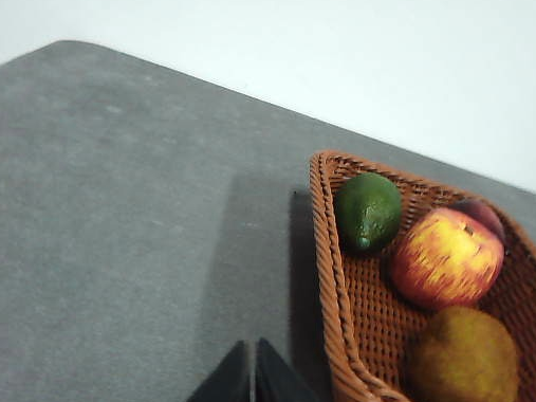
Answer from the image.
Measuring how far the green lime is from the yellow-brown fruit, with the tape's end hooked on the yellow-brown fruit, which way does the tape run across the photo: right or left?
Left
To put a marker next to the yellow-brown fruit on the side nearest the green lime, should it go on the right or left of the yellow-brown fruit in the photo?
Left
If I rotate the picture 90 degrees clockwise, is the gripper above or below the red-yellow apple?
Above
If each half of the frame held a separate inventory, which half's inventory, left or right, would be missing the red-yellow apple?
Left
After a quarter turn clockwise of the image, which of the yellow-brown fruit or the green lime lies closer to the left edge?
The yellow-brown fruit
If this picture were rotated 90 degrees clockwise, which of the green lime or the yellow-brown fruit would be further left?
The yellow-brown fruit
